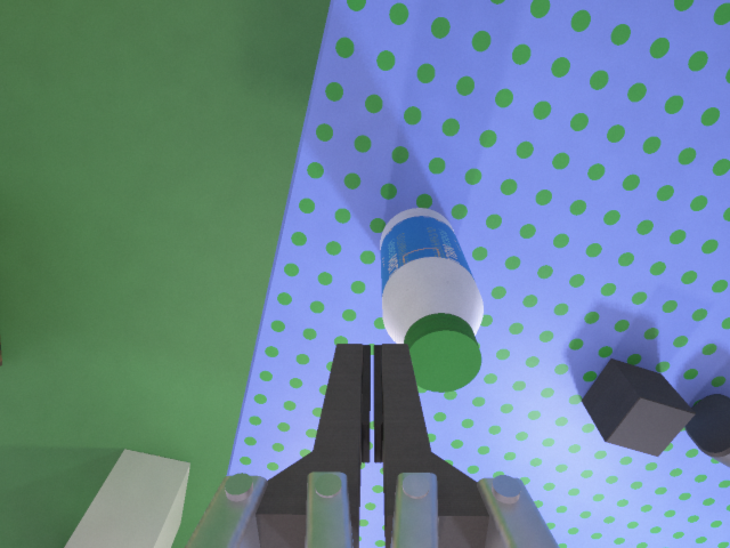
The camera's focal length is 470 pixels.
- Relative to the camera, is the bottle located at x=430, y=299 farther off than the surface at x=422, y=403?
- No.
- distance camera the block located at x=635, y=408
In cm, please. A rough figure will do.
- 30 cm.
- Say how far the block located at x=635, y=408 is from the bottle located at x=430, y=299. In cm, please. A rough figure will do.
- 19 cm.
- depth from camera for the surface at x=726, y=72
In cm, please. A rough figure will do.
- 25 cm.
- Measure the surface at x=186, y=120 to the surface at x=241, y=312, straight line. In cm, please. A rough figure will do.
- 54 cm.
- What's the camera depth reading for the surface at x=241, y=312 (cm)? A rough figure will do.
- 136 cm.
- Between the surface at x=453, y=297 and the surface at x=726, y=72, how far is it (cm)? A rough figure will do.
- 20 cm.
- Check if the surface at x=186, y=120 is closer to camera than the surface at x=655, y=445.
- No.
